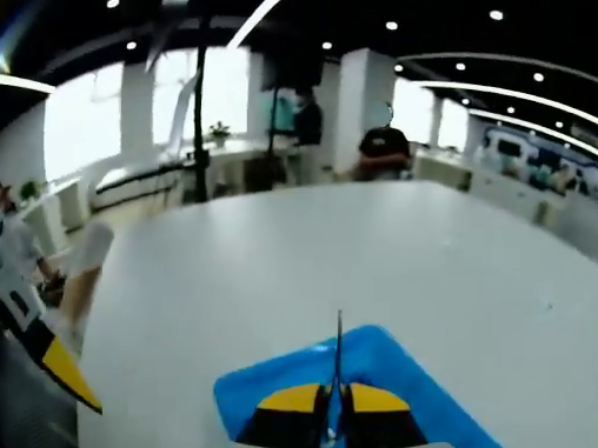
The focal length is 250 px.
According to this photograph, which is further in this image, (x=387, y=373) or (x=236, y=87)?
(x=236, y=87)

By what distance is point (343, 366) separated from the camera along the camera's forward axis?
164 millimetres

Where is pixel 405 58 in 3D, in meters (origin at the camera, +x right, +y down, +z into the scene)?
(1.574, -2.817, 3.152)

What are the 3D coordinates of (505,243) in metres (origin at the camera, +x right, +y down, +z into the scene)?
(0.475, 0.027, 0.432)

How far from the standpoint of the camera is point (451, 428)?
0.09 meters

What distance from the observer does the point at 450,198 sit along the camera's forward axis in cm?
77.3

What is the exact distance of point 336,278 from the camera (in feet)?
1.03

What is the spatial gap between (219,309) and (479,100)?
6.03m

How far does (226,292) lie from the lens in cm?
28.7

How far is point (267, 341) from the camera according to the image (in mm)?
216

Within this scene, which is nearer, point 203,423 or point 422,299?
point 203,423

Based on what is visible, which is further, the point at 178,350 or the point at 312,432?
the point at 178,350

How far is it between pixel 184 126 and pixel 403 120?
4489 mm

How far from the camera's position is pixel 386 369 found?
148 mm

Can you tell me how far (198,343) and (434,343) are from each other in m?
0.24

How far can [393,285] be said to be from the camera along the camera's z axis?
299 millimetres

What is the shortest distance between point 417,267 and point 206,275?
305 millimetres
